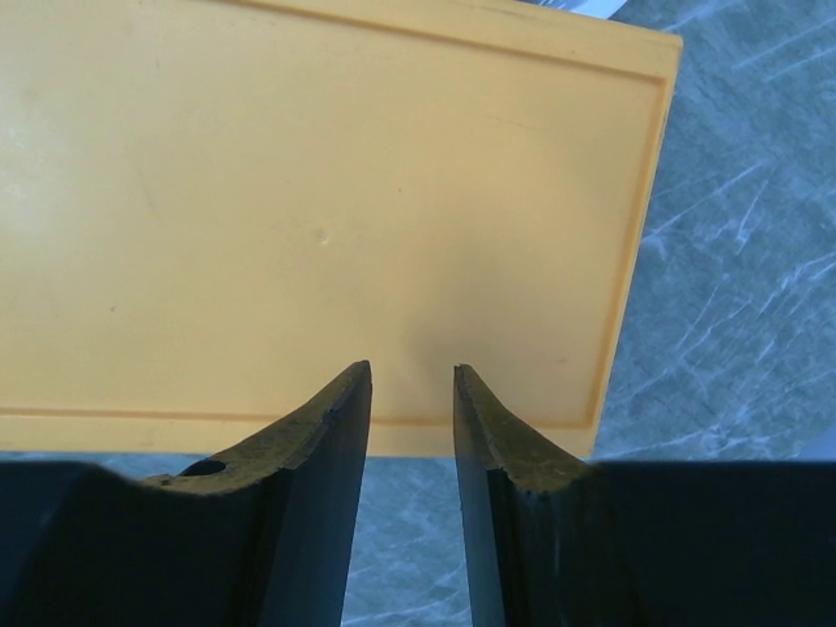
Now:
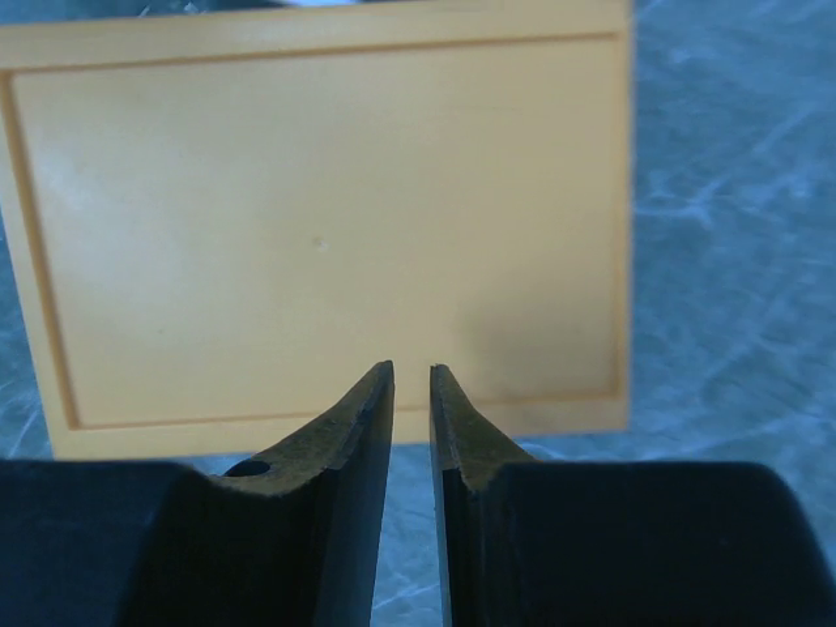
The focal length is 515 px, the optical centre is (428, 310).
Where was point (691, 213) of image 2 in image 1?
[649, 242]
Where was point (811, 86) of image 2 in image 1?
[769, 145]
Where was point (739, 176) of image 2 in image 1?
[696, 215]
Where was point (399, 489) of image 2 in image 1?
hidden
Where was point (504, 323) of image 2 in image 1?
[501, 346]
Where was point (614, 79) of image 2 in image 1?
[653, 124]
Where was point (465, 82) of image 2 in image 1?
[512, 96]
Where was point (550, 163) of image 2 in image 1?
[577, 196]
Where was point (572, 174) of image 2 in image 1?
[595, 210]
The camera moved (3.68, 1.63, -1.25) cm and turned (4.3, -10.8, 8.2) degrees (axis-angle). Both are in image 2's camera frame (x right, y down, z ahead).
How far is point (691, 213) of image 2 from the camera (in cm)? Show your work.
Same point in image 1: (649, 242)
Lens distortion: small
Without the rotation = (649, 242) rotated by (-4.3, 10.8, -8.2) degrees = (761, 235)
Parallax in x = 761 - 691 = 70 px
Pixels from centre = 761 - 428 = 333 px
Depth = (focal length * move right - pixels from centre * move ahead) / parallax = (515 * 3.68 - 333 * (-1.25)) / 70 = (1895.2 - (-416.25)) / 70 = 2311.45 / 70 = 33.0 cm
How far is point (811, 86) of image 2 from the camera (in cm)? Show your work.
Same point in image 1: (769, 145)
Lens distortion: small
Without the rotation = (769, 145) rotated by (-4.3, 10.8, -8.2) degrees = (888, 105)
Parallax in x = 888 - 811 = 77 px
Pixels from centre = 888 - 428 = 460 px
Depth = (focal length * move right - pixels from centre * move ahead) / parallax = (515 * 3.68 - 460 * (-1.25)) / 77 = (1895.2 - (-575)) / 77 = 2470.2 / 77 = 32.1 cm
